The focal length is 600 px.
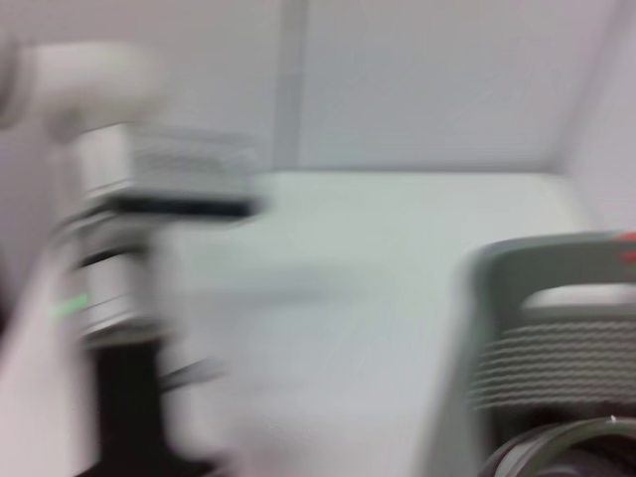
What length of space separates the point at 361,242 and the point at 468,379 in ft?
1.118

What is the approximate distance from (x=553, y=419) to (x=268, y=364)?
0.772 feet

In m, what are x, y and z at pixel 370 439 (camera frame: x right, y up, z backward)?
(0.036, -0.155, -0.474)

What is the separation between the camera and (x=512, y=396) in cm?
46.0

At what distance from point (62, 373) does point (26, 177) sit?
1.060 ft

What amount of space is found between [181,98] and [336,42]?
184 millimetres

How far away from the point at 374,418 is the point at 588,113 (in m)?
0.456

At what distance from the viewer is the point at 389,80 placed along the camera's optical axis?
67.7cm

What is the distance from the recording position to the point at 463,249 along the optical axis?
65.1cm

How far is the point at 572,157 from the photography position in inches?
29.30

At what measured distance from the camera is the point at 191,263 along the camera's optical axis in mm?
620

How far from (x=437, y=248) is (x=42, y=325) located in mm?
398

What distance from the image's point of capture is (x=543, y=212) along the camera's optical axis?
2.323ft

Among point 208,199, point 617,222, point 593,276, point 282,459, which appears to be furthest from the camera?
point 617,222

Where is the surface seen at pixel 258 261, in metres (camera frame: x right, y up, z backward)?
(-0.068, -0.020, -0.624)

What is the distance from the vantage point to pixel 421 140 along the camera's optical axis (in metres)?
0.734

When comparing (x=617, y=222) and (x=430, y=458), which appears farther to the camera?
(x=617, y=222)

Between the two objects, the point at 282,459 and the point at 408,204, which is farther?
the point at 408,204

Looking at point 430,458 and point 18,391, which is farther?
point 18,391

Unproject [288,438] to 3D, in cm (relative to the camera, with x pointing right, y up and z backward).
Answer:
(-2.8, -15.4, -47.3)

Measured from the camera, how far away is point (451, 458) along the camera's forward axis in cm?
34.9

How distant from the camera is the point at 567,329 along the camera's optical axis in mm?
418

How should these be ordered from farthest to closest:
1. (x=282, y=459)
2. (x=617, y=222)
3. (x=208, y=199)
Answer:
1. (x=617, y=222)
2. (x=282, y=459)
3. (x=208, y=199)
